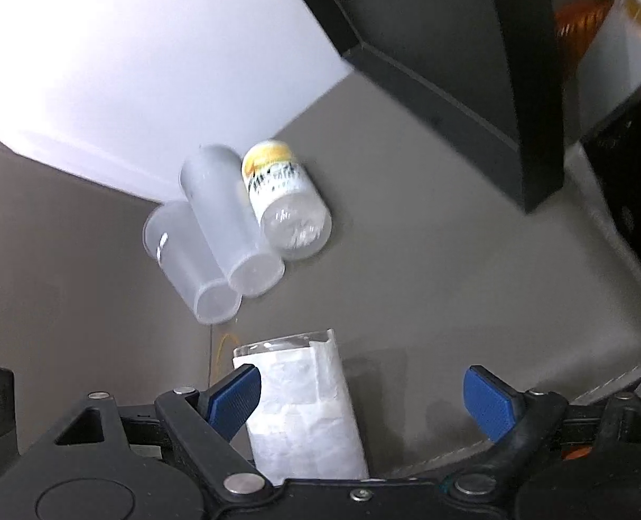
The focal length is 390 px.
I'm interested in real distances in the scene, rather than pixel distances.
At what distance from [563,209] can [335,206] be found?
0.660ft

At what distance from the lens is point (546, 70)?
0.155 m

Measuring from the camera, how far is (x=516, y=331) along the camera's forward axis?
8.43 inches

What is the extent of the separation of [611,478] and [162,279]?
0.474m

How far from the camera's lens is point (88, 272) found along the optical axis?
380 mm

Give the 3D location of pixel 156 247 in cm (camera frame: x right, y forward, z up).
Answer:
(-18.5, 41.5, 1.5)

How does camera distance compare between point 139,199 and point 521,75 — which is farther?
point 139,199

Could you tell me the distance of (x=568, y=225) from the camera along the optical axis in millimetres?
217

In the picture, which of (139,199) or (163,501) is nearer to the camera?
(163,501)

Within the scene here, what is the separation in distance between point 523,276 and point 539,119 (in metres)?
0.101

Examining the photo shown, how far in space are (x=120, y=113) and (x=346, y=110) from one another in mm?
278

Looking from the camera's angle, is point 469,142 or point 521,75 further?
point 469,142

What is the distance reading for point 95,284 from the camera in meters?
0.380

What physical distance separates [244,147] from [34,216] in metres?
0.292

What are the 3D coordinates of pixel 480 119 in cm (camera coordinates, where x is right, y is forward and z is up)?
(11.9, 26.9, 10.9)

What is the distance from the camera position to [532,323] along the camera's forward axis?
20.9cm

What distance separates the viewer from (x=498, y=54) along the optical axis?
174mm

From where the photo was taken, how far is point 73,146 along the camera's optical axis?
0.423 m

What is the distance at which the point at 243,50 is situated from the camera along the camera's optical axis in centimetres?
41.6

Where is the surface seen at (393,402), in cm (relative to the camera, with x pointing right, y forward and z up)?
(4.8, 24.7, -9.5)

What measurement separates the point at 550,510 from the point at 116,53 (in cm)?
49.9

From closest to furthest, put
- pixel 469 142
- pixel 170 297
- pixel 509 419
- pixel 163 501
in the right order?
1. pixel 163 501
2. pixel 509 419
3. pixel 469 142
4. pixel 170 297

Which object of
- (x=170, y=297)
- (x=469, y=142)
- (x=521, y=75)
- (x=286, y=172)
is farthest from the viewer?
(x=170, y=297)
